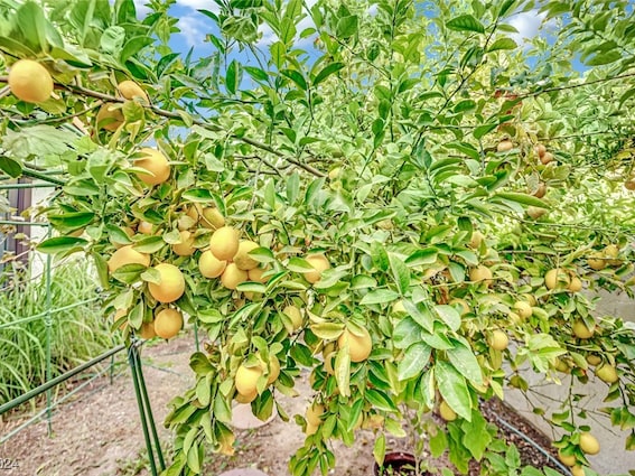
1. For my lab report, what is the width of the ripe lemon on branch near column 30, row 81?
5.9 centimetres.
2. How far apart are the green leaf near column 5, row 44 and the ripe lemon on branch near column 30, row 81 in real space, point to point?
5.3 centimetres.
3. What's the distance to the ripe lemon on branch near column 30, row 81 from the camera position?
63.7 centimetres.
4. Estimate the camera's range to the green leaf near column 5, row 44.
60.4 centimetres.
